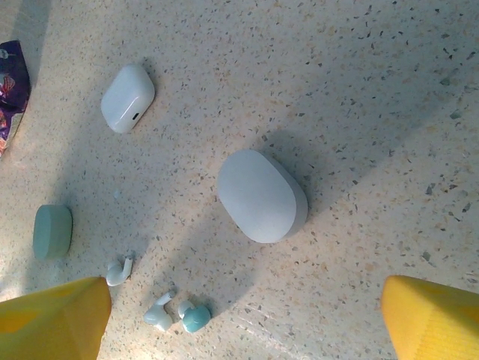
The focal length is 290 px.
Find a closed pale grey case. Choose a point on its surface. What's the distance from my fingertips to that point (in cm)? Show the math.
Where the fingertips would meet: pixel (244, 292), depth ≈ 9.3 cm
Closed pale grey case: pixel (262, 195), depth ≈ 16.1 cm
Ahead = object depth - fingertip depth = 16.1 - 9.3 = 6.8 cm
Right of the fingertips ≈ 1.1 cm
Down from the fingertips ≈ -2.8 cm
Distance = √(ahead² + right² + down²) = √(6.8² + 1.1² + (-2.8)²) = 7.4 cm
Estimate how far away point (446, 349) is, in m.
0.065
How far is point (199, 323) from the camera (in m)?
0.199
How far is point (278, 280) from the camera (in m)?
0.181
